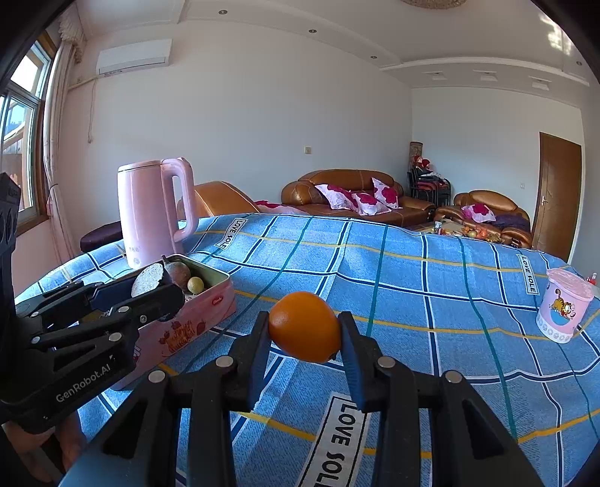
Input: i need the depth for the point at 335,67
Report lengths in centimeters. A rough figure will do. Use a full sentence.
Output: The camera is separated from the point at 335,67 by 243 cm.
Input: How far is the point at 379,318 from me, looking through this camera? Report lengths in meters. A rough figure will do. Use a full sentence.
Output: The z-distance from the camera to the point at 379,318 is 0.26 m.
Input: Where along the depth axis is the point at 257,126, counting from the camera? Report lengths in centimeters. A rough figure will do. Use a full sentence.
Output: The distance from the camera to the point at 257,126 is 223 cm.
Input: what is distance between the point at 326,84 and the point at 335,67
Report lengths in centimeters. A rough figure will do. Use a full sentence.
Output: Between the point at 326,84 and the point at 335,67, the distance is 38 cm.
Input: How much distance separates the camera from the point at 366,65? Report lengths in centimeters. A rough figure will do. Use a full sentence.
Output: The point at 366,65 sits 266 cm from the camera.
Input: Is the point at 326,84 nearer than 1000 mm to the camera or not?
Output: No.
